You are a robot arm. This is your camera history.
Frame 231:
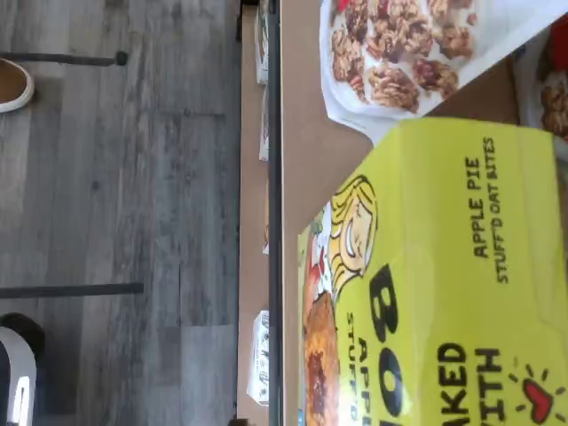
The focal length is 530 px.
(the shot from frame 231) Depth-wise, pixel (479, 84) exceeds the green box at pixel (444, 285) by 198 millimeters.
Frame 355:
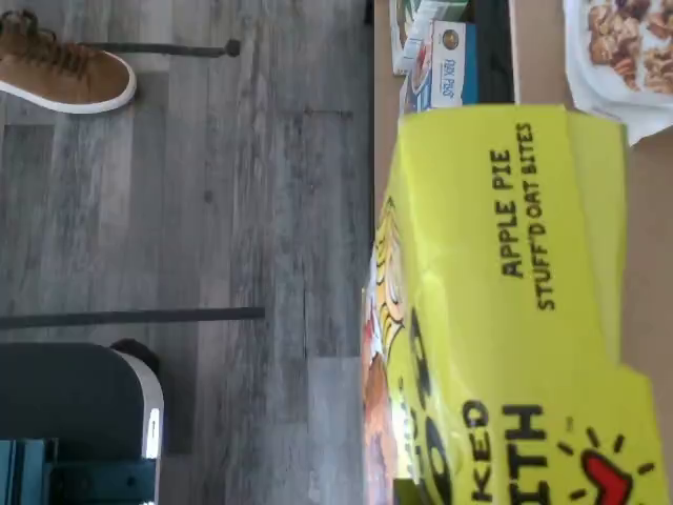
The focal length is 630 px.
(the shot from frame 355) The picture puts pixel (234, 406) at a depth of 987 millimeters.
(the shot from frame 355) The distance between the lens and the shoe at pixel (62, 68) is 1029 millimeters.
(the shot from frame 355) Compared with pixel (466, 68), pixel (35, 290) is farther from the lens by 177 millimeters.
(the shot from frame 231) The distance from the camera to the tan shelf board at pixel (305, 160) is 310 millimeters.
